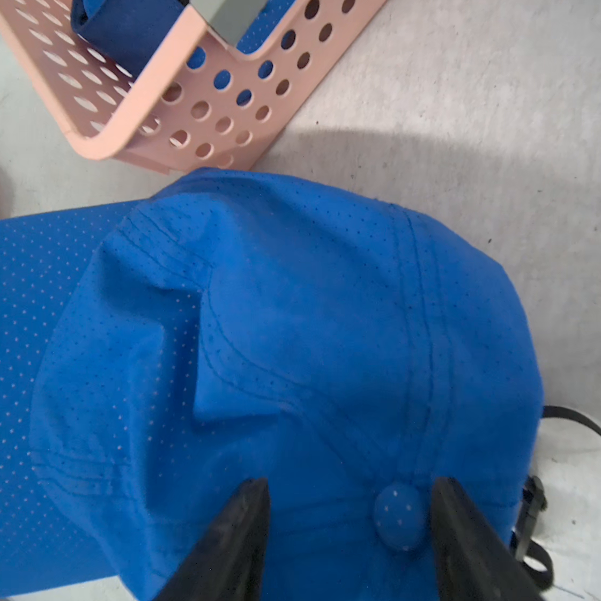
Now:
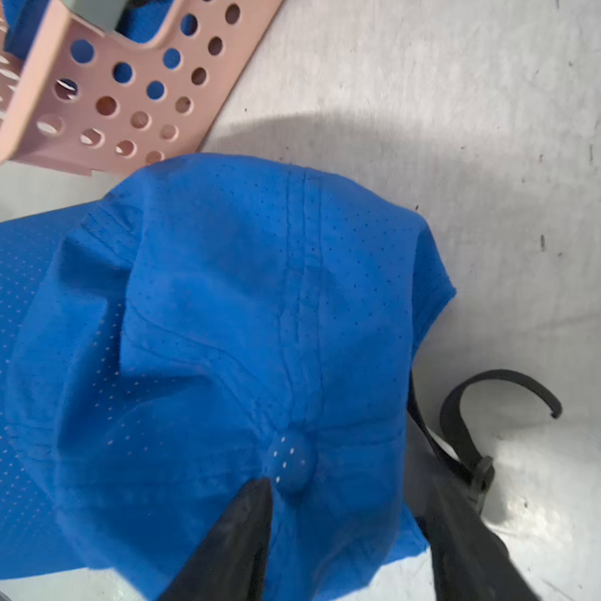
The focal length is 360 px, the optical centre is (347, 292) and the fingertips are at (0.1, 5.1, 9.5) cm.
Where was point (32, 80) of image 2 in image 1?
[152, 84]
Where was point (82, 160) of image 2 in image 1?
[166, 159]
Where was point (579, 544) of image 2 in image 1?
out of view
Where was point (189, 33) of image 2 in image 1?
[286, 47]
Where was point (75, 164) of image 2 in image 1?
[158, 163]
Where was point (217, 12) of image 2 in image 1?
[314, 29]
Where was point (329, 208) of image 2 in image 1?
[447, 261]
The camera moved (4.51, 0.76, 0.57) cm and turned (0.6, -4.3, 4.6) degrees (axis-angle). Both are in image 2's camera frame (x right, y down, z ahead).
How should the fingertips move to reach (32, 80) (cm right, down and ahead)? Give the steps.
In image 1: (152, 84)
Lens distortion: small
Corrected for the turn = (152, 84) rotated by (-0.6, 4.3, -4.6) degrees = (172, 111)
Disparity in x = 172 − 32 = 140 px
Pixels from centre = 172 − 347 = -175 px
Depth = (focal length × move right − pixels from centre × move ahead) / disparity = (360 × 4.51 − (-175) × 0.57) / 140 = (1623.6 − (-99.75)) / 140 = 1723.35 / 140 = 12.3 cm
Right of the camera ≈ -10.8 cm
Down from the camera ≈ -6.8 cm
From the fingertips = (right, down, depth) − fingertips = (-10.8, -6.8, 12.3) − (0.1, 5.1, 9.5) = (-10.9, -11.9, 2.8) cm
Would closing now pinch that exact spot? no
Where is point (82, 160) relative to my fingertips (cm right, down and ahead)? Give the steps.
In image 1: (166, 159)
Lens distortion: small
Corrected for the turn = (166, 159) rotated by (-0.6, 4.3, -4.6) degrees = (190, 181)
Disparity in x = 190 − 82 = 108 px
Pixels from centre = 190 − 347 = -157 px
Depth = (focal length × move right − pixels from centre × move ahead) / disparity = (360 × 4.51 − (-157) × 0.57) / 108 = (1623.6 − (-89.49)) / 108 = 1713.09 / 108 = 15.9 cm
Right of the camera ≈ -11.8 cm
Down from the camera ≈ -5.4 cm
From the fingertips = (right, down, depth) − fingertips = (-11.8, -5.4, 15.9) − (0.1, 5.1, 9.5) = (-11.9, -10.5, 6.4) cm
Would closing now pinch that exact spot? no
